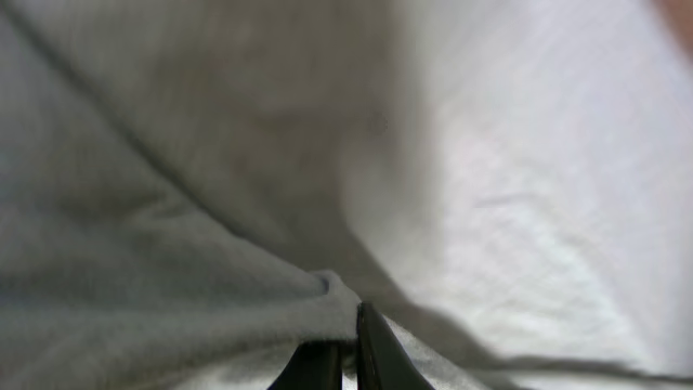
Q: How far is pixel [5, 264] located from pixel [312, 311], in metres? Round it. Digits only.
A: 0.07
Q: How far is pixel [374, 338] located from pixel [80, 138], in metres? Round it. Digits only.
A: 0.08
Q: How far is pixel [157, 108] located from pixel [139, 275], in metres? Round it. Digits only.
A: 0.04
Q: Say whether pixel [139, 275] sits closer to the lens than pixel [312, 311] does. Yes or no?
A: yes
